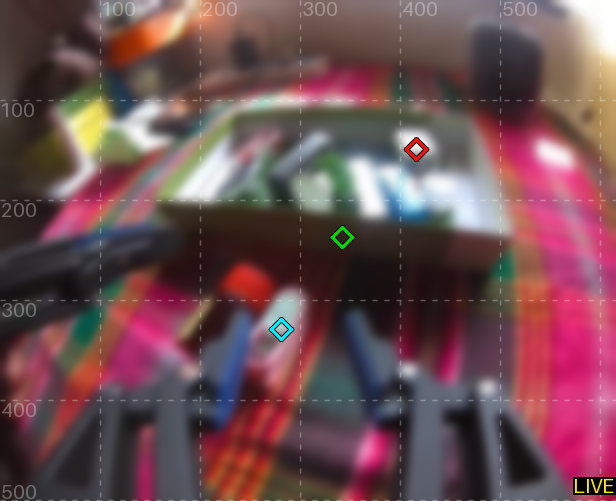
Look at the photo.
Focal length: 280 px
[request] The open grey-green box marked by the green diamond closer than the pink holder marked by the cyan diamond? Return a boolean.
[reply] False
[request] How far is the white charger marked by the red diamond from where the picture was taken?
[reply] 19.7 cm
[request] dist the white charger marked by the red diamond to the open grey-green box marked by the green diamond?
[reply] 10.5 cm
